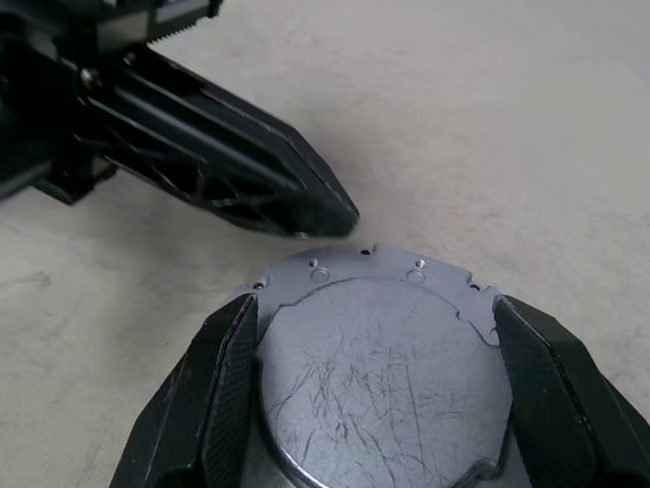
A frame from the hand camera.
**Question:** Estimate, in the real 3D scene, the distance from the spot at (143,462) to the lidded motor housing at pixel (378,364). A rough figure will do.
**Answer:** About 52 millimeters

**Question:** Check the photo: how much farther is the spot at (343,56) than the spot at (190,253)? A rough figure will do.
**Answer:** About 99 millimeters

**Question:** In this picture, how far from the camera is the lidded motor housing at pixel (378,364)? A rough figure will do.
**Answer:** About 97 millimeters

